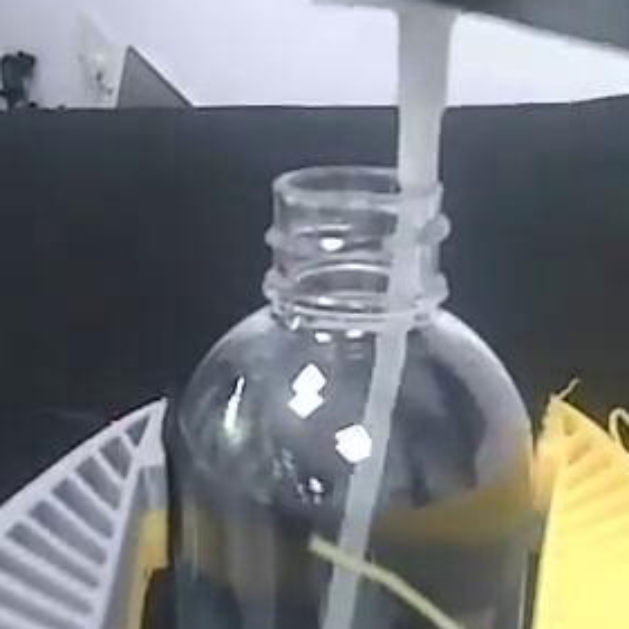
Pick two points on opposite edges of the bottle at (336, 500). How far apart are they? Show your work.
Real size ≈ 4.2 cm
Endpoints: (177, 500), (533, 500)
Apparent size = 533 - 177 = 356 px
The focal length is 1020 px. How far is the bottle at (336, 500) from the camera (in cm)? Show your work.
Distance from the camera = focal length * real size / apparent size = 1020 * 4.2 / 356 = 12.0 cm
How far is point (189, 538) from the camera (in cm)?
12.2
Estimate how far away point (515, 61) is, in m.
0.90
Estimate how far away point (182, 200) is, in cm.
52.5
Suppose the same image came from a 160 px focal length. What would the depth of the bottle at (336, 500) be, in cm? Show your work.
Distance from the camera = focal length * real size / apparent size = 160 * 4.2 / 356 = 1.9 cm
